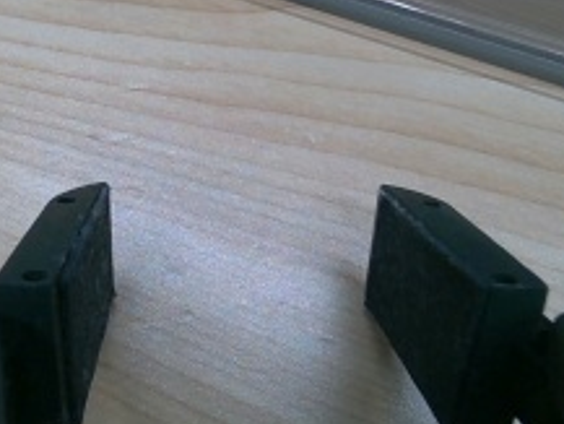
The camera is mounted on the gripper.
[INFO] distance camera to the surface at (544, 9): 15.7 cm
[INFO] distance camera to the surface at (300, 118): 13.1 cm
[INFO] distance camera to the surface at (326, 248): 11.5 cm
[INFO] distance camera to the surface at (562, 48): 15.0 cm
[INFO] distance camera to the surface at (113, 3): 14.2 cm
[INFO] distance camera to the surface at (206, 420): 9.6 cm
